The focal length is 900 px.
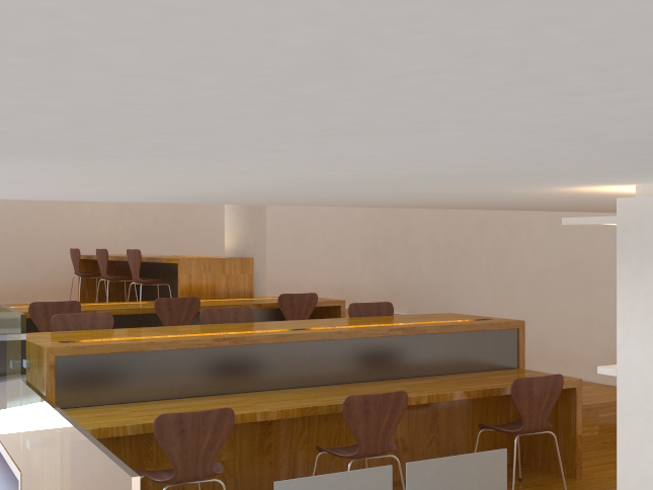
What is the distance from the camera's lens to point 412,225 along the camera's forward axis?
935cm

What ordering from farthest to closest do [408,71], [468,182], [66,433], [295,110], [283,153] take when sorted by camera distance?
[66,433]
[468,182]
[283,153]
[295,110]
[408,71]

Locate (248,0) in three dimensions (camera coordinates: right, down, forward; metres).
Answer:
(-0.04, -0.13, 0.46)

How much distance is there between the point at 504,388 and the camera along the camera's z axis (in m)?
5.23

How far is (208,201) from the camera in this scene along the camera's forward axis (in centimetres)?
264

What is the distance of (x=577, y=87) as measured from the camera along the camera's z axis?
736 mm

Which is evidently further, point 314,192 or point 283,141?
point 314,192

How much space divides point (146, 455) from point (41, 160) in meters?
3.52

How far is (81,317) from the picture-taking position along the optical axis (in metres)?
5.35

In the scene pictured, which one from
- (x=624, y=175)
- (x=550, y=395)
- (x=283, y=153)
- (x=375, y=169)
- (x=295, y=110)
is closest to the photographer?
(x=295, y=110)

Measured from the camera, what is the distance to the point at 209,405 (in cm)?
453

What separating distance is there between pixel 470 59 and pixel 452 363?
5225mm

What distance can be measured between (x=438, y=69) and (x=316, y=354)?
460 centimetres

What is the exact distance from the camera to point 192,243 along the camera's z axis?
12.1m

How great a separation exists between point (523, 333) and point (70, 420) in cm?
355

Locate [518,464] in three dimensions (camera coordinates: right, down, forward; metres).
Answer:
(1.14, 1.31, 5.45)

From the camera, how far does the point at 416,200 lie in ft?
8.67

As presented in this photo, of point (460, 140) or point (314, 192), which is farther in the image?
point (314, 192)

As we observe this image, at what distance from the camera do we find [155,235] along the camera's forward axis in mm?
11837

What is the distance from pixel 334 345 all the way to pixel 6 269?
6824 mm

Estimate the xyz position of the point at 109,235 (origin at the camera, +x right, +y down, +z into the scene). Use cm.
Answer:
(-282, -12, 1150)

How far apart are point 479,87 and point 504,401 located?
17.7 feet
